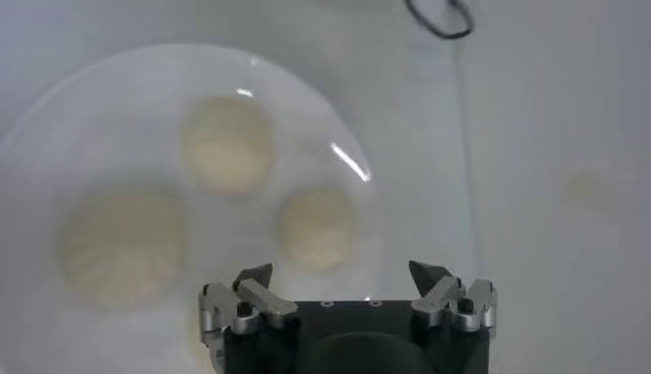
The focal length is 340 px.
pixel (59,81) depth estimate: 0.244 m
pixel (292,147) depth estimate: 0.339 m
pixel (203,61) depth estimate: 0.284 m
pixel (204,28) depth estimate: 0.315 m
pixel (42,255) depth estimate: 0.219 m
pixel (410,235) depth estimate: 0.441 m
